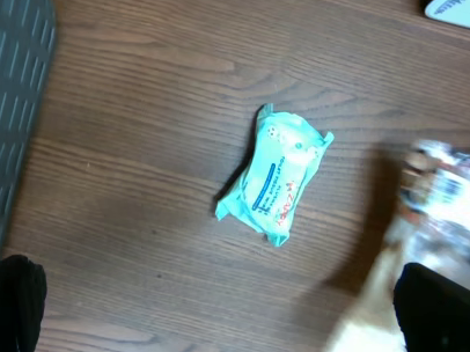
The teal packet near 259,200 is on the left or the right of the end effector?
Right.

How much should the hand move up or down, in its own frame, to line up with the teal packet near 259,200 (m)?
0.129 m down.

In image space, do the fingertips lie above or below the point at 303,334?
Above.

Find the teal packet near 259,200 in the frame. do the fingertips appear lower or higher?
Lower.

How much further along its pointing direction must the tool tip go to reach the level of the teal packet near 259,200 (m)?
0.224 m.

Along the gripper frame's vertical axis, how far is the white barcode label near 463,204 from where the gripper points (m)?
0.118 m down.

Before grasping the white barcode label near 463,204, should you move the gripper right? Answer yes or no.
Yes.

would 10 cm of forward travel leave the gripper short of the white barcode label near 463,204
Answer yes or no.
Yes.

